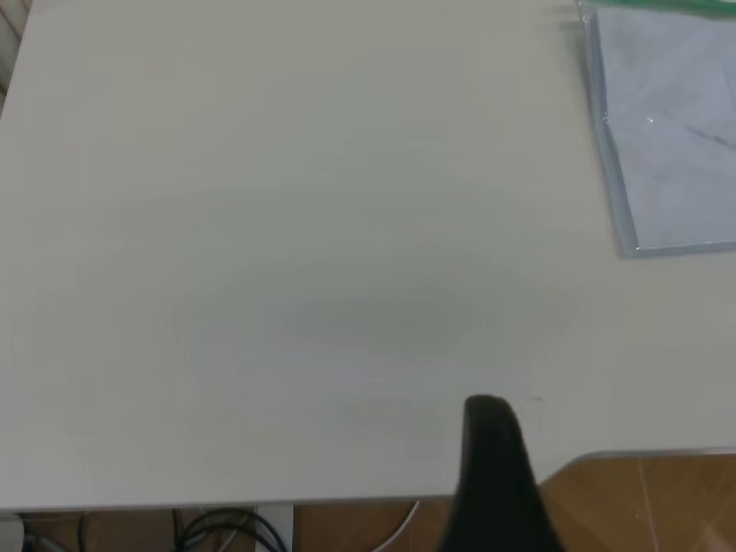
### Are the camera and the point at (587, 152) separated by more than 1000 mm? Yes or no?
no

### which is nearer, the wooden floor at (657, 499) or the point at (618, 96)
The point at (618, 96) is closest.

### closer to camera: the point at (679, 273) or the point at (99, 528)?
The point at (679, 273) is in front.

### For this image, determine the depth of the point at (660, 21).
Approximately 595 mm.

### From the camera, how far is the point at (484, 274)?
Estimated at 509 mm.

